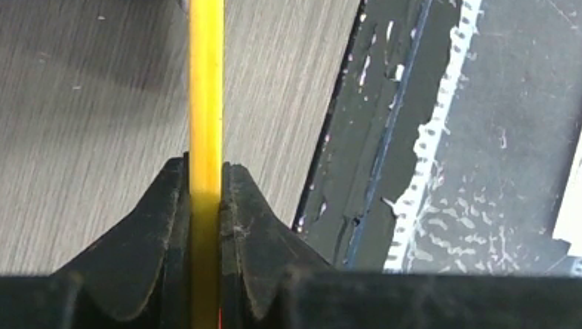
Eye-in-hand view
additional distance the spot at pixel (502, 147) beyond the spot at pixel (71, 39) (inches) = 11.9
z offset the spot at pixel (384, 211) from the spot at pixel (280, 209) (inches) = 2.9
the spot at pixel (138, 156) distance from viewpoint (inches) = 12.8
the spot at pixel (317, 54) depth value (inches) = 15.6
